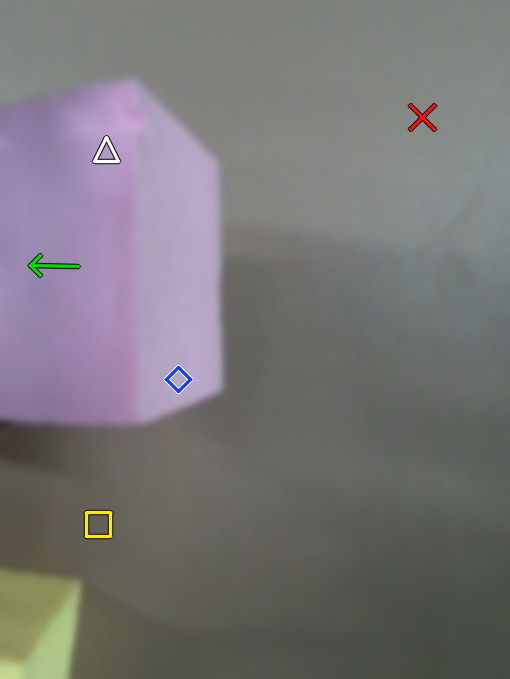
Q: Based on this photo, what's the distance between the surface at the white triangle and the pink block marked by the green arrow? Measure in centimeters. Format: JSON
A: {"answer_cm": 2.5}
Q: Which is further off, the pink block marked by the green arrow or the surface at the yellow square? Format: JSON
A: {"answer": "surface at the yellow square"}
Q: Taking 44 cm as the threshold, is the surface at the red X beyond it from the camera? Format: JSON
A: {"answer": false}
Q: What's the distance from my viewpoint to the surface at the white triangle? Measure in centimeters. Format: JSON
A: {"answer_cm": 10.7}
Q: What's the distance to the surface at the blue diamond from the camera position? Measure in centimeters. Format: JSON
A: {"answer_cm": 13.0}
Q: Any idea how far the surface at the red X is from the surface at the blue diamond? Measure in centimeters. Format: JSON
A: {"answer_cm": 15.3}
